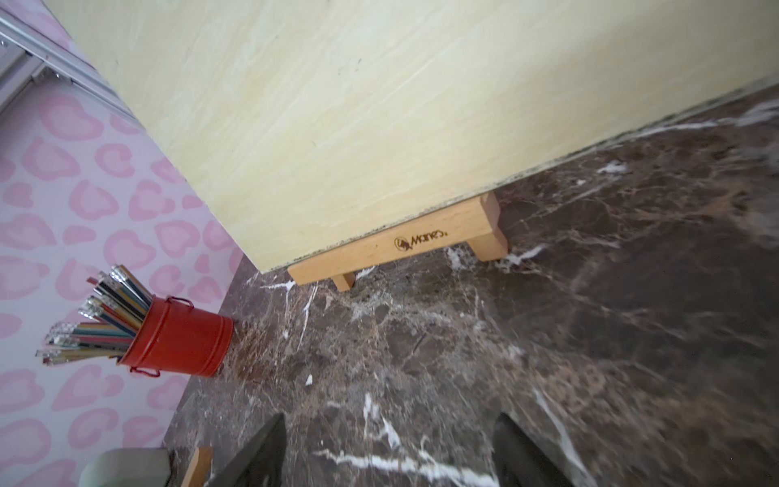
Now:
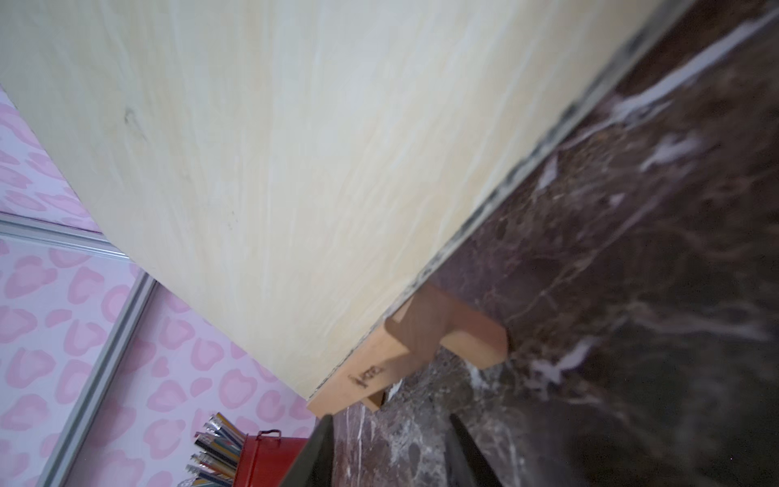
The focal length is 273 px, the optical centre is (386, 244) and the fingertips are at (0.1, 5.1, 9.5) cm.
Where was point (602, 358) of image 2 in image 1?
[547, 253]
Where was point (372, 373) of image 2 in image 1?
[430, 237]
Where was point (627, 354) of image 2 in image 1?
[561, 251]
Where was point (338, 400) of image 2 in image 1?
[354, 261]
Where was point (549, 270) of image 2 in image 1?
[530, 209]
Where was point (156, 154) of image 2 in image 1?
out of view
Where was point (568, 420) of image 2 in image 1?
[518, 280]
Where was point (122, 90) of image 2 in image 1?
out of view
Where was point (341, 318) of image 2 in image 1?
[399, 194]
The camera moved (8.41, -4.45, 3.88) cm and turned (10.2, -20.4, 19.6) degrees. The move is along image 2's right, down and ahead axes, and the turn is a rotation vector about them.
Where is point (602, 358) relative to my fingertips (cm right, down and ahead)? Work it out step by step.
Match in image 1: (547, 253)
Lens distortion: small
With the camera's turn undone = (547, 253) rotated by (-10.2, 20.4, -19.6) degrees = (721, 218)
Disparity in y = 218 - 358 = -140 px
Pixels from centre = 218 - 244 = -26 px
Depth = (focal length * move down - pixels from centre * move ahead) / disparity = (273 * (-4.45) - (-26) * 3.88) / (-140) = (-1214.85 - (-100.88)) / (-140) = -1113.97 / (-140) = 8.0 cm
Right of the camera: about 6.4 cm
Down from the camera: about 3.1 cm
Offset = (right, down, depth) - fingertips = (6.4, 3.1, 8.0) - (0.1, 5.1, 9.5) = (6.3, -2.0, -1.5) cm
Would the fingertips close on that exact spot? no
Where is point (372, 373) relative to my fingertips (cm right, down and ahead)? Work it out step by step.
Match in image 1: (430, 237)
Lens distortion: small
With the camera's turn undone = (430, 237) rotated by (-10.2, 20.4, -19.6) degrees = (543, 253)
Disparity in x = 543 - 372 = 171 px
Pixels from centre = 543 - 386 = 157 px
Depth = (focal length * move right - pixels from centre * move ahead) / disparity = (273 * 8.41 - 157 * 3.88) / 171 = (2295.93 - 609.16) / 171 = 1686.77 / 171 = 9.9 cm
Right of the camera: about -0.5 cm
Down from the camera: about 4.4 cm
Offset = (right, down, depth) - fingertips = (-0.5, 4.4, 9.9) - (0.1, 5.1, 9.5) = (-0.6, -0.7, 0.4) cm
Would the fingertips close on that exact spot? maybe
